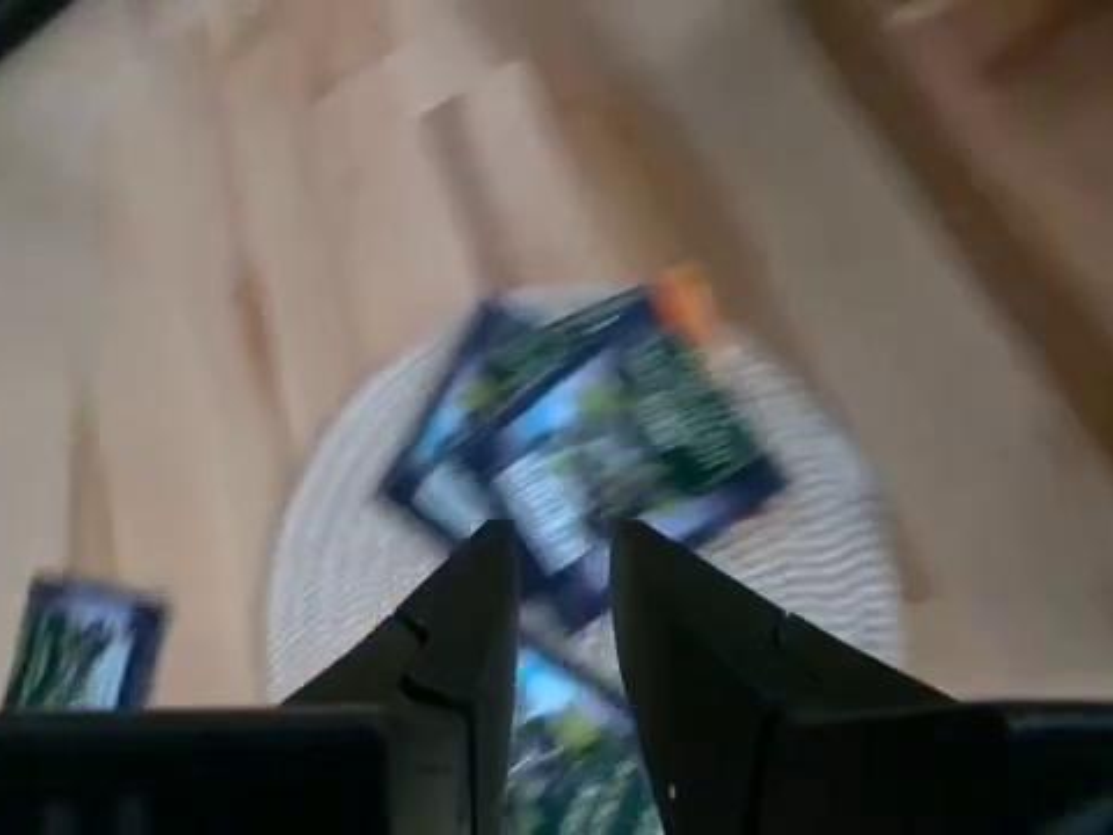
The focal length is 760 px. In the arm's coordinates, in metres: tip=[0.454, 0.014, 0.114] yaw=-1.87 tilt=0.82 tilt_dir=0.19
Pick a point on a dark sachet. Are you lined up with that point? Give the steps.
Dark sachet: at (617, 430)
Where the gripper would land if lowered vertically: (730, 612)
Offset right in the image ≈ -0.021 m
Offset up in the image ≈ 0.047 m
Image right, in the arm's axes = (cos(yaw), sin(yaw)) = (cos(-1.87), sin(-1.87)) = (-0.295, -0.956)
Image up, in the arm's axes = (-sin(yaw), cos(yaw)) = (0.956, -0.295)
Move = offset right × image right + offset up × image up = -0.021 × (-0.295, -0.956) + 0.047 × (0.956, -0.295) = (0.051, 0.006) m
Goal = tip + move = (0.454, 0.014) + (0.051, 0.006) = (0.505, 0.020) m
Length of the move = √(0.051² + 0.006²) = 0.051 m
Lined up (within 0.02 m)? 0.051 ≥ 0.02, so no
